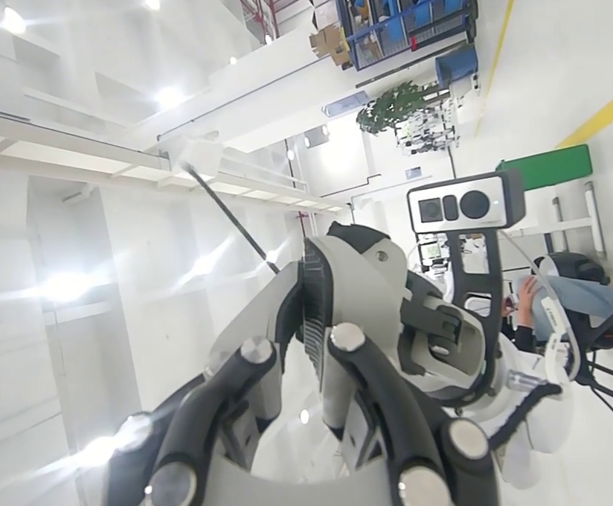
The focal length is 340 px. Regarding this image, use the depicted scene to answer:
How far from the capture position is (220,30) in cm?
597.7

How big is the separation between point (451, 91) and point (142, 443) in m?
6.119

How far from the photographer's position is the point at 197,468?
62 mm

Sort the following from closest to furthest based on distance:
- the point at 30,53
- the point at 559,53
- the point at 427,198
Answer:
the point at 427,198
the point at 559,53
the point at 30,53

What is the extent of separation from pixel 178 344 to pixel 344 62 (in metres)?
4.663

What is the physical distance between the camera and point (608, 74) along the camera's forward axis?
1752 millimetres

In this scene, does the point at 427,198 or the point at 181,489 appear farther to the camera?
the point at 427,198

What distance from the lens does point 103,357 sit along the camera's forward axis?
13.461ft

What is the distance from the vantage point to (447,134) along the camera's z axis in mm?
6025

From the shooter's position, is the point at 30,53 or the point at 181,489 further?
the point at 30,53

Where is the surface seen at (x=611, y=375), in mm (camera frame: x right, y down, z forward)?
(2018, 811, 2218)

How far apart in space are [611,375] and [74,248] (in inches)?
209.99

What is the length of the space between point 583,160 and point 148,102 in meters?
5.288

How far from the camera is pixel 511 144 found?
11.701 feet

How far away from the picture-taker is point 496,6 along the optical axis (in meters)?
3.324

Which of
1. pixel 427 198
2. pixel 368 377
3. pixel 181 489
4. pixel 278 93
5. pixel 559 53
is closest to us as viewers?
pixel 181 489

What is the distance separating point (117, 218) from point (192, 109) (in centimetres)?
256.7

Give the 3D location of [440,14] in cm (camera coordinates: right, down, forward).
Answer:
(167.6, -297.7, 421.4)

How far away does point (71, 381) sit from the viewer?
377.6cm

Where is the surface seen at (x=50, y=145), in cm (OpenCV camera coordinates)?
(-282.7, -118.3, 362.1)

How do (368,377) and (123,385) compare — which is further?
(123,385)

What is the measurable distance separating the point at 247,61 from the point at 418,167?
148.54 inches

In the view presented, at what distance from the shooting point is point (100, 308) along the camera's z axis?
412.8cm
